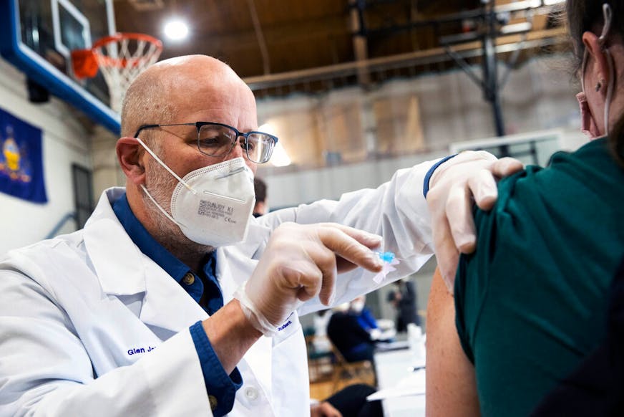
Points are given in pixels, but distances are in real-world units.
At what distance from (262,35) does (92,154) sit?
358 centimetres

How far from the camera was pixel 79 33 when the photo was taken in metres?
4.58

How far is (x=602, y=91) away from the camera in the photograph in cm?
68

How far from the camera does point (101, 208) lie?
1.50m

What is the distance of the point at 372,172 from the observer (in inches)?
332

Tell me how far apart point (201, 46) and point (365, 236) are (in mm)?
8339

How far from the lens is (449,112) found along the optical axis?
8.72 meters

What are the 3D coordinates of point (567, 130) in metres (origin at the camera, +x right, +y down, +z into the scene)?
(3.99, -1.22, 8.21)

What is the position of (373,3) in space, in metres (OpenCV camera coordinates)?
(0.87, -2.92, 7.51)

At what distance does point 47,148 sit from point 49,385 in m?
7.57

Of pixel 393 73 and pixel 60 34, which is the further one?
pixel 393 73

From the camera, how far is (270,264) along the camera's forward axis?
88 cm

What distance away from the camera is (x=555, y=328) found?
1.80 ft

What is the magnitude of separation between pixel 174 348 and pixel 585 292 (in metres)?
0.68

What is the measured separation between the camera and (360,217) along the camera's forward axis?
1644 mm

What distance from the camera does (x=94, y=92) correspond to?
15.4 ft

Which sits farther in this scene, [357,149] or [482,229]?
[357,149]

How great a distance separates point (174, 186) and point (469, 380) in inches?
37.7

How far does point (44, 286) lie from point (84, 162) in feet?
27.8

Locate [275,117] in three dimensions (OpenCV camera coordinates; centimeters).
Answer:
(-63, -156, 898)

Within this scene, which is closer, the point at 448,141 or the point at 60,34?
the point at 60,34

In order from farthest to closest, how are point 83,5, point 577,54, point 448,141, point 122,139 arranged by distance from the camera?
1. point 448,141
2. point 83,5
3. point 122,139
4. point 577,54

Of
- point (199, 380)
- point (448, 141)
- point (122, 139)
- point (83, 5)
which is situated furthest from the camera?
point (448, 141)
